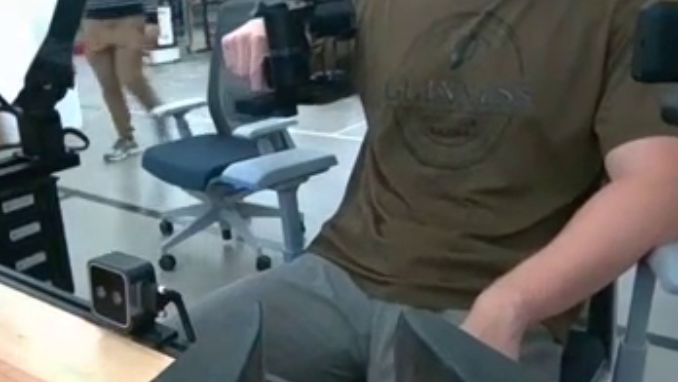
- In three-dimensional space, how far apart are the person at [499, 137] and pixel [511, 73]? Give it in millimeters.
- It comes to 65 mm.
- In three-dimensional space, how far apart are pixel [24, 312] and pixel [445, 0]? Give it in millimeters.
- It comes to 525 mm.
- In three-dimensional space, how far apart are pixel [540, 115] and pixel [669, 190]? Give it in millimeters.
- It comes to 136 mm.
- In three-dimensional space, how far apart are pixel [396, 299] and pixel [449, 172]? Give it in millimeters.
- It comes to 159 mm.
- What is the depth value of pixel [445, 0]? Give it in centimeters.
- I'd estimate 70.6 cm.
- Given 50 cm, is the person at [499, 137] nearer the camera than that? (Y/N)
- N
